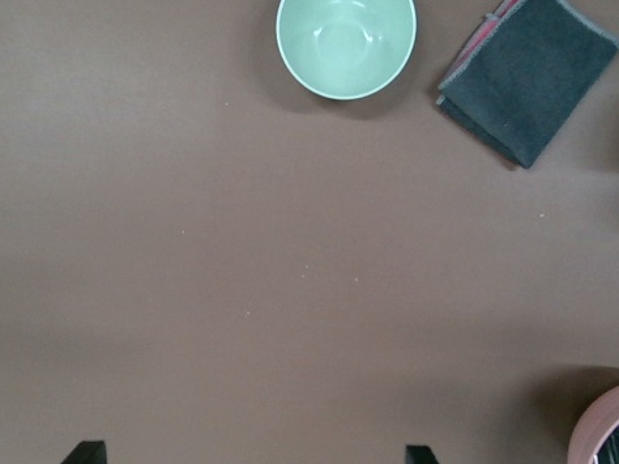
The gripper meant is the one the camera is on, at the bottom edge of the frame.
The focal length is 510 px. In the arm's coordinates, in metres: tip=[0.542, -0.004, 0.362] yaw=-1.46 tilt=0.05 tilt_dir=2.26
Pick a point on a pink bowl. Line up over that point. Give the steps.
Pink bowl: pixel (613, 407)
Going straight down, the gripper lands at: (293, 280)
Offset right in the image ≈ 0.292 m
Offset up in the image ≈ -0.108 m
Image right, in the arm's axes = (cos(yaw), sin(yaw)) = (cos(-1.46), sin(-1.46)) = (0.111, -0.994)
Image up, in the arm's axes = (-sin(yaw), cos(yaw)) = (0.994, 0.111)
Move = offset right * image right + offset up * image up = 0.292 * (0.111, -0.994) + (-0.108) * (0.994, 0.111) = (-0.075, -0.302) m
Target = tip + move = (0.542, -0.004) + (-0.075, -0.302) = (0.467, -0.306) m
Length of the move = sqrt((-0.075)^2 + (-0.302)^2) = 0.311 m
Already lined up (within 0.02 m)? 0.311 >= 0.02, so no
